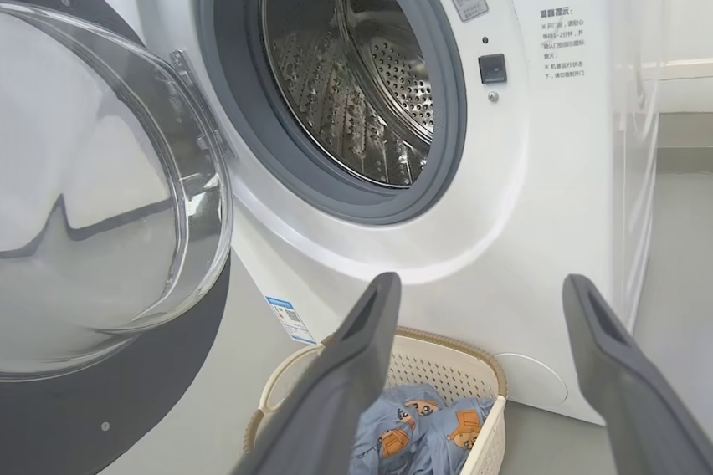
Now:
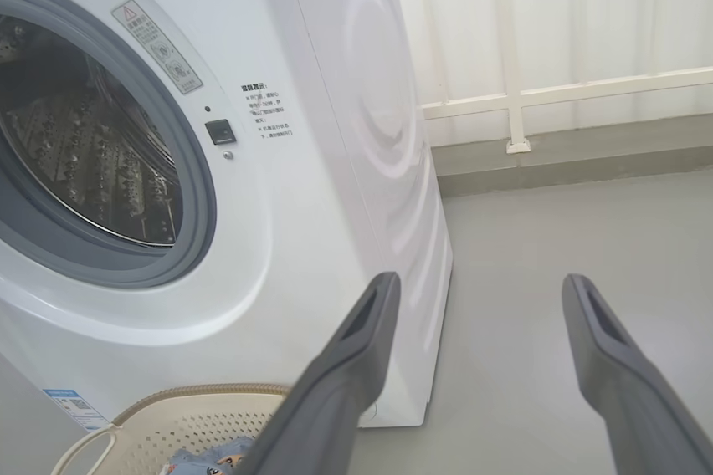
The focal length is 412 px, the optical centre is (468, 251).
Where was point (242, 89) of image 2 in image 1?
[540, 14]
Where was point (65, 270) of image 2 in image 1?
[306, 196]
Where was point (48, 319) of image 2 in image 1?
[284, 238]
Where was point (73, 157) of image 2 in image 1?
[313, 91]
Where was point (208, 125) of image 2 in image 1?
[481, 60]
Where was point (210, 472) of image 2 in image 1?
[400, 414]
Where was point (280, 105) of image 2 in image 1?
[581, 37]
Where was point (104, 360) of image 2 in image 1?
[321, 283]
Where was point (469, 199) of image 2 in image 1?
[670, 178]
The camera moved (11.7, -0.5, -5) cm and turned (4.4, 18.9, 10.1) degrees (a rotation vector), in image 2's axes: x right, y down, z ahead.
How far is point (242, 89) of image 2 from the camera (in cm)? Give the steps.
In image 1: (540, 14)
Lens distortion: small
With the camera's turn undone = (540, 14) rotated by (-4.4, -18.9, -10.1) degrees = (364, 55)
Shift in x = 364 - 242 = 122 px
Pixels from centre = 364 - 468 = -104 px
Depth = (focal length * move right - pixels from centre * move ahead) / shift = (412 * 11.7 - (-104) * (-5)) / 122 = (4820.4 - 520) / 122 = 4300.4 / 122 = 35.2 cm
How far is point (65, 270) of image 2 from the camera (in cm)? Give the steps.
In image 1: (306, 196)
Lens distortion: too large to triangulate
Depth: about 49.9 cm
